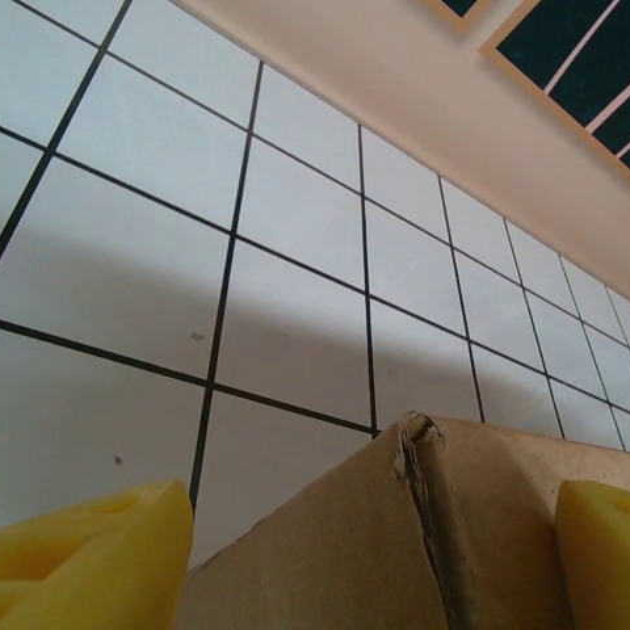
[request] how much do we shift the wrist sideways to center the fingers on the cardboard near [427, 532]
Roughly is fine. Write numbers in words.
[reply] One centimetre to the right
